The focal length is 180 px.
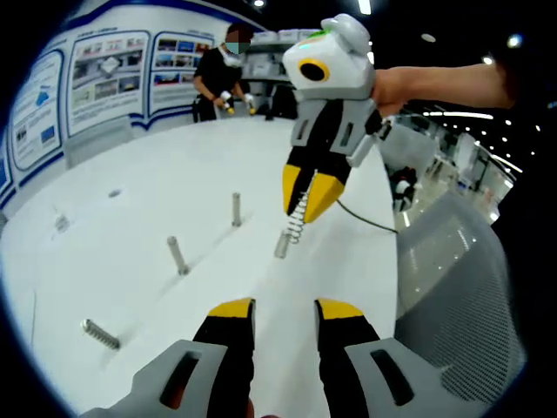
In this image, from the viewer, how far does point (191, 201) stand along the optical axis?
0.332 m

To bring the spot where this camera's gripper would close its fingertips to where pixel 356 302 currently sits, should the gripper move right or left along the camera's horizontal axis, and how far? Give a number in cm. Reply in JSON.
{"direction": "right", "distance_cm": 9.2}

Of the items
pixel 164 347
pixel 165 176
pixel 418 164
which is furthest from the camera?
pixel 418 164

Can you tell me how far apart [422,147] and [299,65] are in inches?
49.76

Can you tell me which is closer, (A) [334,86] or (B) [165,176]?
(A) [334,86]

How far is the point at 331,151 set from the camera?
0.495ft

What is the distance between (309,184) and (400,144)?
1.319m

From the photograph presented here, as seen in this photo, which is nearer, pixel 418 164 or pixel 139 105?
pixel 418 164

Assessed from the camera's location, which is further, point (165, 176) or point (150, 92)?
point (150, 92)

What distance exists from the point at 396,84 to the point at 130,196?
20.09 inches

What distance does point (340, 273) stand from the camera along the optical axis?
24.3cm

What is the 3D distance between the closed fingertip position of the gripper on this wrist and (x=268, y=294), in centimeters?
9.7

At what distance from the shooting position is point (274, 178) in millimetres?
464

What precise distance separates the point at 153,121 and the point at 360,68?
2377 mm

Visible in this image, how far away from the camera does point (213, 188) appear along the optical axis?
382 mm

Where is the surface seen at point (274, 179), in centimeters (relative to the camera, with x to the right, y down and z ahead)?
(-1.7, -8.3, 45.3)

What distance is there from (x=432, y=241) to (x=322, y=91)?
300 mm

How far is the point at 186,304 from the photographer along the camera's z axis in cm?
17.1

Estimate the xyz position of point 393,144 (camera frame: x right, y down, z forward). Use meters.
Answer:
(0.848, -0.521, 1.140)

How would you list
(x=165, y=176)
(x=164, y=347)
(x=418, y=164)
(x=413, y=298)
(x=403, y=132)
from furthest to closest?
(x=403, y=132) → (x=418, y=164) → (x=165, y=176) → (x=413, y=298) → (x=164, y=347)

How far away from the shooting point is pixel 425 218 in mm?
285

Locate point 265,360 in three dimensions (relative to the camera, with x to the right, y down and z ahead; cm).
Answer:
(-1.5, 14.3, 13.6)

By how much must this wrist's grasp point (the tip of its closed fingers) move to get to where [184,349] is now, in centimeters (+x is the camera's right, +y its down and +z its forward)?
(-4.1, -0.6, -6.6)

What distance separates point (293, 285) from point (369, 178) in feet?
1.654

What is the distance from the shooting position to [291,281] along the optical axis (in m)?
0.223

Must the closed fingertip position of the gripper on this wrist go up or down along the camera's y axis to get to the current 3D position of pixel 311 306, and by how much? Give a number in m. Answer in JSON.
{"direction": "down", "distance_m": 0.051}

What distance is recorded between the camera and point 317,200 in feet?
0.505
